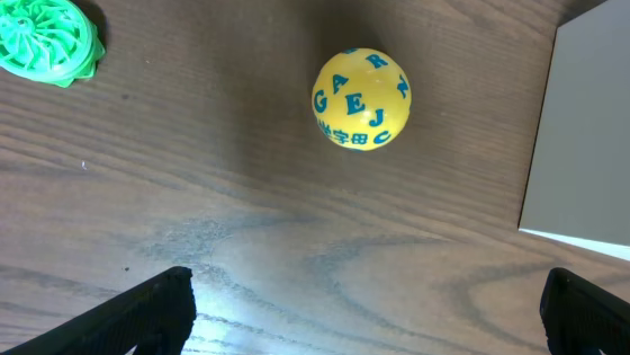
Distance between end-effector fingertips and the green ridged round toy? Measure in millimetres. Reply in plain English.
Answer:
The green ridged round toy lies roughly 236 mm from the fingertips.
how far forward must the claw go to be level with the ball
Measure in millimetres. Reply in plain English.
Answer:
The approach depth from the fingertips to the ball is about 136 mm.
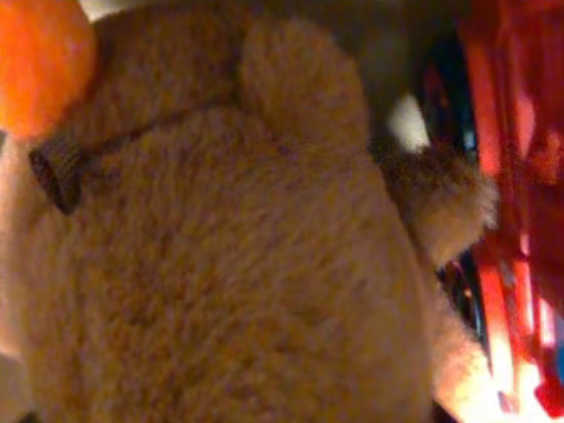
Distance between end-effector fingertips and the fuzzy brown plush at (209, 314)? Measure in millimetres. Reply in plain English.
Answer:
The fuzzy brown plush at (209, 314) lies roughly 37 mm from the fingertips.
